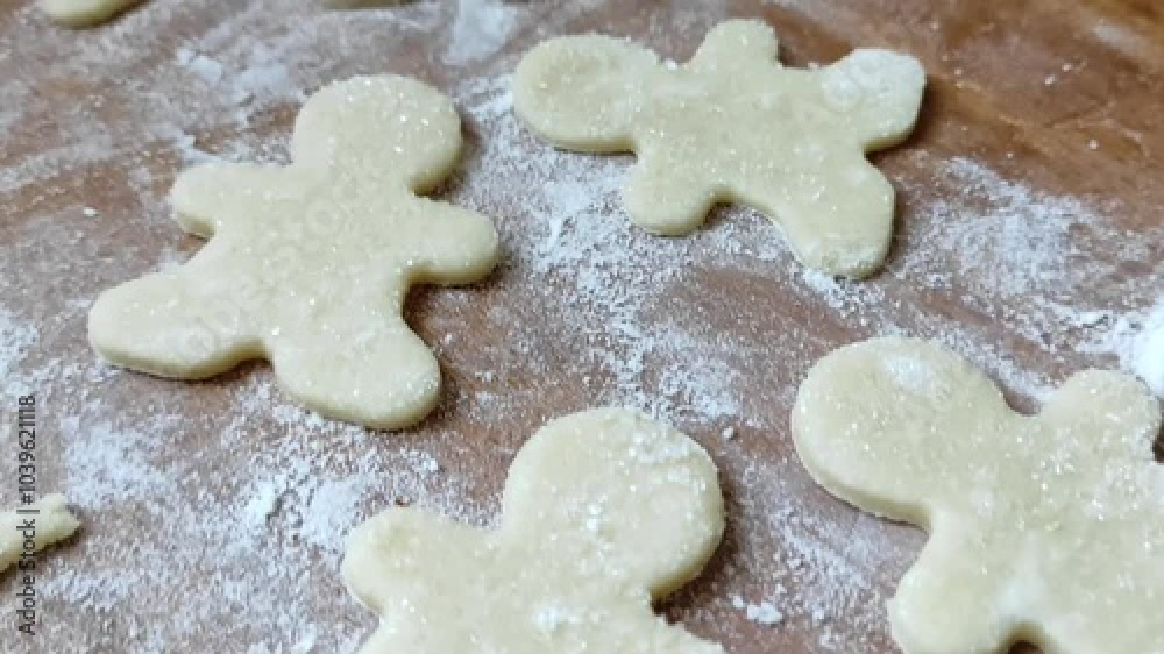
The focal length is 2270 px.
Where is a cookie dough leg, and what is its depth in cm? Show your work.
Pixel: (171, 329)
Edges: (89, 315), (259, 345)
Apparent size = √((259 − 89)² + (345 − 315)²) = 173 px
Real size ≈ 3.6 cm
Distance = focal length × real size / apparent size = 2270 × 3.6 / 173 = 47.2 cm
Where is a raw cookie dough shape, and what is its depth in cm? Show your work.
Pixel: (313, 259)
Edges: (145, 371), (457, 152)
Apparent size = √((457 − 145)² + (371 − 152)²) = 381 px
Real size ≈ 8.2 cm
Distance = focal length × real size / apparent size = 2270 × 8.2 / 381 = 48.9 cm
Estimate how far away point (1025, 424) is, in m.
0.456
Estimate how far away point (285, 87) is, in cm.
53.9
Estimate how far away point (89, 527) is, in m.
0.456
